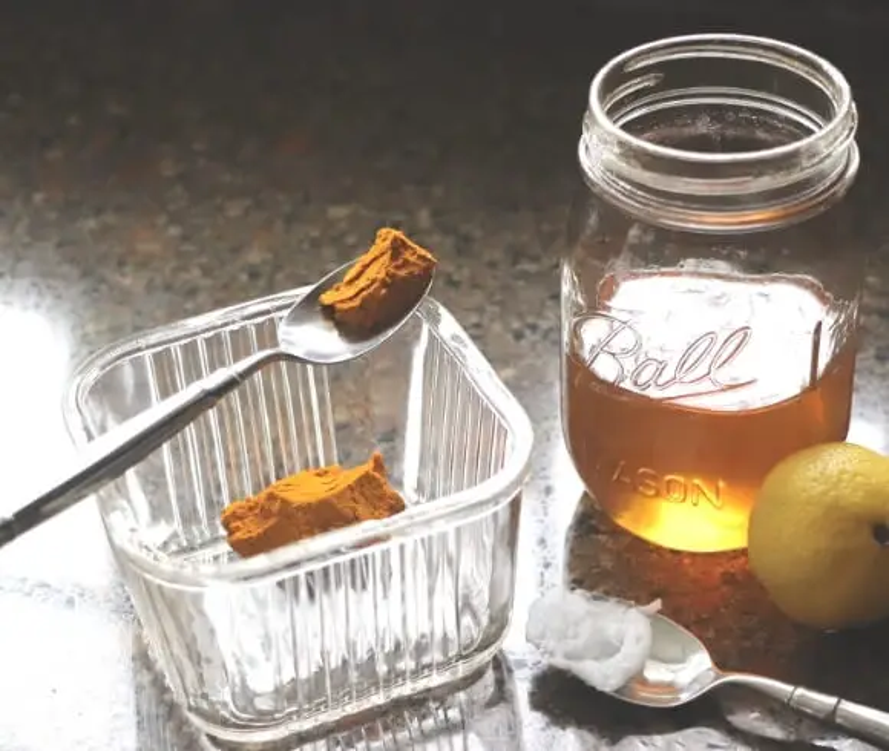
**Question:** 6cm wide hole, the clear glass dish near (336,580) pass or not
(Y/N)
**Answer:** N

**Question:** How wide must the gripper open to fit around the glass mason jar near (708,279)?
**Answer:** Close to 7.5cm.

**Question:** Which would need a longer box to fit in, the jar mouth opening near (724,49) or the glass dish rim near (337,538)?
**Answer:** It's the glass dish rim.

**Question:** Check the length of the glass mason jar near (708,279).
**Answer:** Probably 13.1cm.

